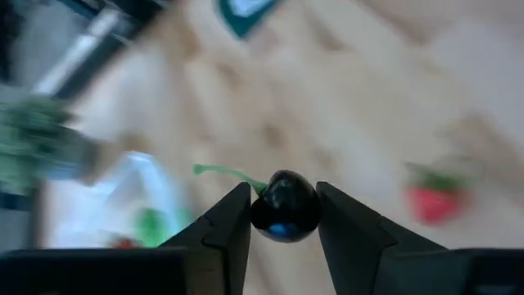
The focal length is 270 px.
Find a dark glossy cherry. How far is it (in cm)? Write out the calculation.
Position in the image: (284, 217)
Edges: (267, 237), (308, 183)
Apparent span = sqrt((308 - 267)^2 + (237 - 183)^2) = 68 px
Physical span ≈ 2.6 cm
Depth = focal length * physical span / apparent span = 270 * 2.6 / 68 = 10.3 cm
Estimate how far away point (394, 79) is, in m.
0.237
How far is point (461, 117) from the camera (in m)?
0.202
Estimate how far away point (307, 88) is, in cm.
28.1
